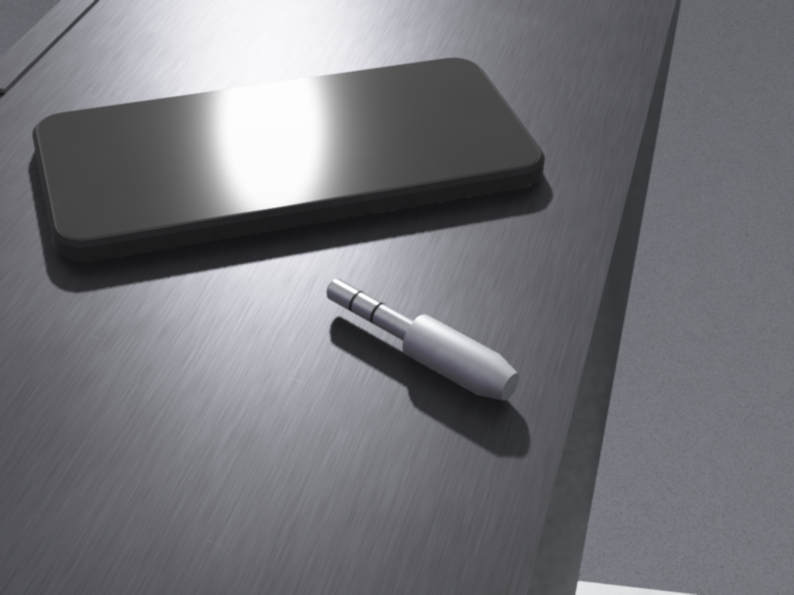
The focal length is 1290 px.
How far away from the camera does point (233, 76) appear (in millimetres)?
455

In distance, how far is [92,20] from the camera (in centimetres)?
48.4

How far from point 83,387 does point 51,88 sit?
15.3 cm

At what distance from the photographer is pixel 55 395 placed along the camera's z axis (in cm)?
33.0

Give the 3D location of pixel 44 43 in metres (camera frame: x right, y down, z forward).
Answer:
(-0.128, -0.093, 0.470)

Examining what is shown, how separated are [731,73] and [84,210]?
3.045 m

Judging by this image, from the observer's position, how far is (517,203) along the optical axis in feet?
1.309

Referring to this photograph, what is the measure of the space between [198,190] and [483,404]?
0.115 meters

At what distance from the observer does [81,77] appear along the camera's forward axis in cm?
45.2

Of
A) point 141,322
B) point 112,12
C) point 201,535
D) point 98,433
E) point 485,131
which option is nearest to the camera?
point 201,535

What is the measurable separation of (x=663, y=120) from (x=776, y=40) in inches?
21.16

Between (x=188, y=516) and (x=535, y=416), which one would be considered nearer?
(x=188, y=516)

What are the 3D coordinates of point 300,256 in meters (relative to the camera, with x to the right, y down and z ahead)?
(-0.028, -0.012, 0.376)

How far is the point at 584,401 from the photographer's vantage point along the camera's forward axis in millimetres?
388

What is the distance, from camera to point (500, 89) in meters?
0.452

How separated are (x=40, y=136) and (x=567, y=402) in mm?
190

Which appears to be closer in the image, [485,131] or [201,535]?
[201,535]

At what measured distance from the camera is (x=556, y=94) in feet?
1.476

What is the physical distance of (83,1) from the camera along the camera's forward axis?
0.496m

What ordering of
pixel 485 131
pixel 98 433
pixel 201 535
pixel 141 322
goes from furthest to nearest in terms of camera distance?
pixel 485 131 → pixel 141 322 → pixel 98 433 → pixel 201 535

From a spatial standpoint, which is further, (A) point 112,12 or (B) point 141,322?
(A) point 112,12

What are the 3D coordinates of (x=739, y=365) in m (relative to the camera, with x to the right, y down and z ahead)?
(0.636, 0.127, 2.395)

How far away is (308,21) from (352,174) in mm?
115
